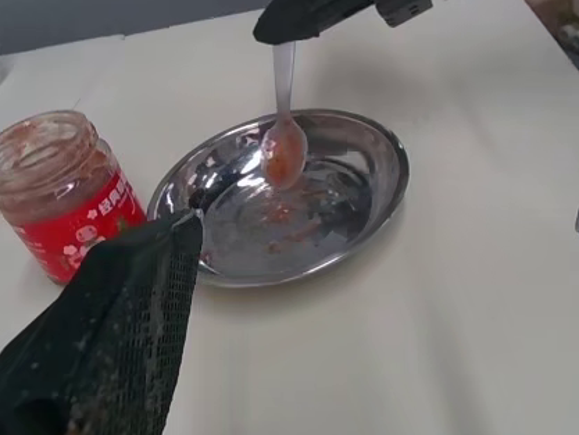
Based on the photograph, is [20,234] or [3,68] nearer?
[20,234]

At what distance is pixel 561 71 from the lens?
357 mm

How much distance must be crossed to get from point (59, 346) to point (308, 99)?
352mm

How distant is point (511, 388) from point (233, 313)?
0.414ft

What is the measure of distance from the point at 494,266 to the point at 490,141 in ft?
0.326

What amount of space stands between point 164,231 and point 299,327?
0.171 meters

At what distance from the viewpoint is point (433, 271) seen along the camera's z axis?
0.253 m

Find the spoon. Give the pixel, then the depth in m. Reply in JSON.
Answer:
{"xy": [285, 118], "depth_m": 0.326}

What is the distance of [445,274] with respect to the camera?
0.250 m

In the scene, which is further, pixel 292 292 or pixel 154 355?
pixel 292 292

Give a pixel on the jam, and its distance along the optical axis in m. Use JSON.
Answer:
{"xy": [43, 150], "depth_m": 0.269}

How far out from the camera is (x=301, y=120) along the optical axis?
33.4 cm

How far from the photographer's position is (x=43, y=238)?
0.276 metres

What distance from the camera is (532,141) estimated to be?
12.07 inches

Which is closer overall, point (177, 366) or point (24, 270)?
point (177, 366)

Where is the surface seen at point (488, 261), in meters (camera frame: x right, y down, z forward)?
(0.092, 0.021, 0.249)

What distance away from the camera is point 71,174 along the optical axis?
0.261 meters

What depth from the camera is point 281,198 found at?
31.1 cm

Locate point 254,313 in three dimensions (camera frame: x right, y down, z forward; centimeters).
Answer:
(-1.5, 4.4, 26.1)
